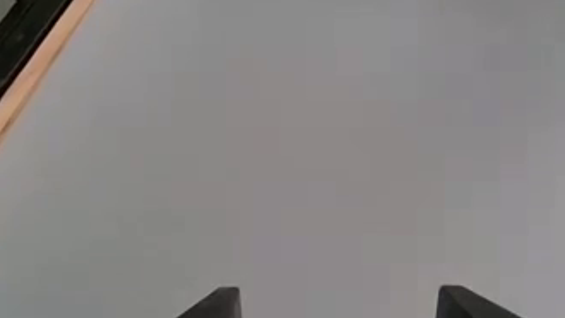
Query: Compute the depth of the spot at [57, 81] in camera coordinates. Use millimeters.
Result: approx. 239 millimeters
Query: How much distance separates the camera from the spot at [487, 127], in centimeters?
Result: approx. 25.3 centimeters
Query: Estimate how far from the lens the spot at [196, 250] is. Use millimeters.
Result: approx. 196 millimeters
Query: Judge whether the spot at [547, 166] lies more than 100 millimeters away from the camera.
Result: yes
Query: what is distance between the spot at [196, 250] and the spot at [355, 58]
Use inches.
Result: approx. 5.0 inches
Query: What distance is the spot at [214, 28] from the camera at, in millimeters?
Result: approx. 271 millimeters
